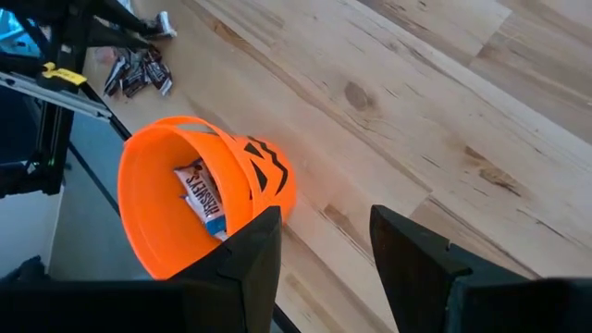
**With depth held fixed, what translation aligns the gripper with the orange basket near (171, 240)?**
14.3 cm to the left, 12.2 cm down

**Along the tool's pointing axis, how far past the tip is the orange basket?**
~16.2 cm

